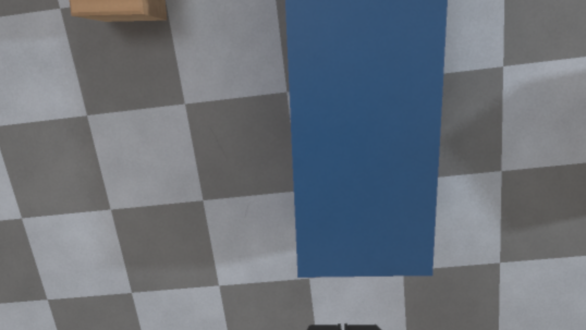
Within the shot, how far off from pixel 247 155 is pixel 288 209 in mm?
31

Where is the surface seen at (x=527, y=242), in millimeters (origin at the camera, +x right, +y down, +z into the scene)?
(106, 35, 183)

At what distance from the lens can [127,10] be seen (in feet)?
0.461

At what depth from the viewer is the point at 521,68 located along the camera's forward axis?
16.4 centimetres

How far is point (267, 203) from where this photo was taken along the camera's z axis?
18.4 cm

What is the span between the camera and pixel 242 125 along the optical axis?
0.575 feet

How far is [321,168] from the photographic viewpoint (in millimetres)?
134

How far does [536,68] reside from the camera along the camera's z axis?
0.164 m

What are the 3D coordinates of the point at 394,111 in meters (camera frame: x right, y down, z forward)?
(0.032, -0.017, 0.128)

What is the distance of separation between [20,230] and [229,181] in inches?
4.13

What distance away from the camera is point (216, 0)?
0.534 ft

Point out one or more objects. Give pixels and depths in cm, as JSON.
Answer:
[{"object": "block", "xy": [365, 120], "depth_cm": 12.9}]

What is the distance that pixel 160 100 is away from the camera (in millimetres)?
174
